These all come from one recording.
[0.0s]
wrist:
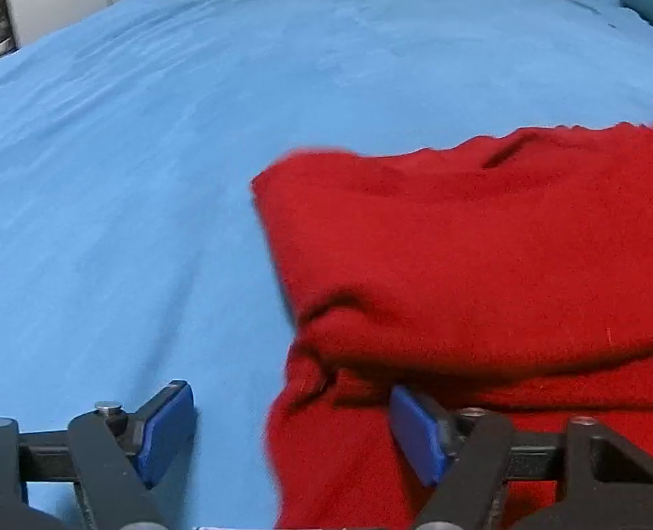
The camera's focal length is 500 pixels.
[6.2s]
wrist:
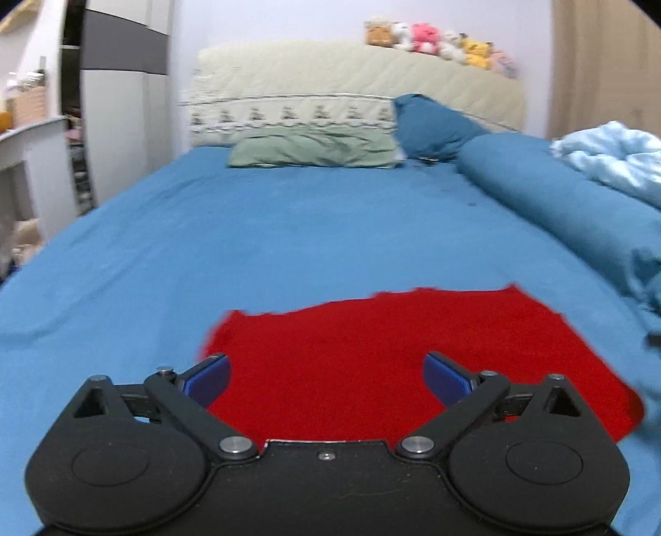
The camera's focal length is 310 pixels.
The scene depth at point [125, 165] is 1.046 metres.
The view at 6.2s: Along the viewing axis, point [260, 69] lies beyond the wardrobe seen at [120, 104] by 0.293 metres.
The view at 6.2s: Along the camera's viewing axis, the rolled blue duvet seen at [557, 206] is 0.546 metres out.
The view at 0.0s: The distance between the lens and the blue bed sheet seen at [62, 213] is 0.246 metres.
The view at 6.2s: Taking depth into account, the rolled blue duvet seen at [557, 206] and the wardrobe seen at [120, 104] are 1.579 metres apart.
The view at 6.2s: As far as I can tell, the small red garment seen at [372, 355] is 0.289 metres from the camera.
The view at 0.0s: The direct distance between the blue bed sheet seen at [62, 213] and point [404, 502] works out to 0.228 metres.
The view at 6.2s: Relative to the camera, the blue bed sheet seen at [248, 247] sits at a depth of 0.479 metres.
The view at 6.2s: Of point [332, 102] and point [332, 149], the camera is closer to point [332, 149].
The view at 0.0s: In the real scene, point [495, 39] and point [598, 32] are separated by 0.269 metres, point to point.
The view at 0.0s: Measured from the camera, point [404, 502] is 0.122 metres away.
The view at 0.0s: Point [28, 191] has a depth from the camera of 0.267 metres.
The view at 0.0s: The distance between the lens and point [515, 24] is 0.636 metres.
